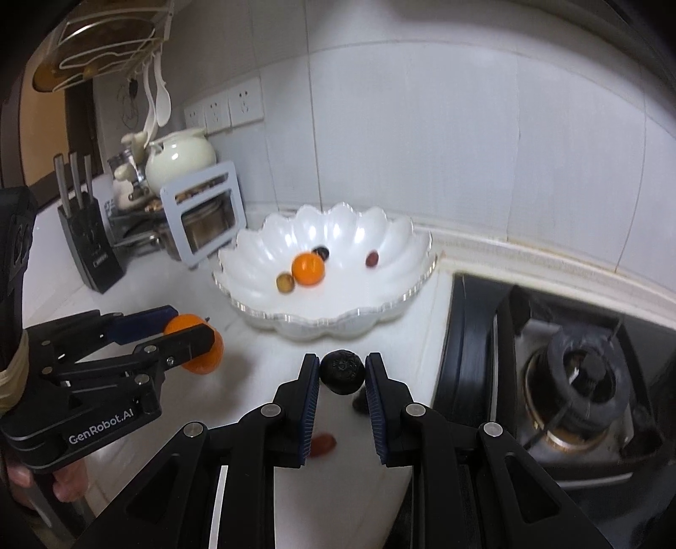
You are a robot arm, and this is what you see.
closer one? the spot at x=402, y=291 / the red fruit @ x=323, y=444 red fruit @ x=323, y=444
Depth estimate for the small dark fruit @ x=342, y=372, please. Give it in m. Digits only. 0.117
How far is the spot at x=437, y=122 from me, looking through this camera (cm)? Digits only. 30.8
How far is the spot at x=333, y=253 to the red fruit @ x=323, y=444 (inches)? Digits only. 11.9
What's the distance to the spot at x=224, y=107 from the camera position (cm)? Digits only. 40.8
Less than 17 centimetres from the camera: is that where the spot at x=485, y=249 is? no
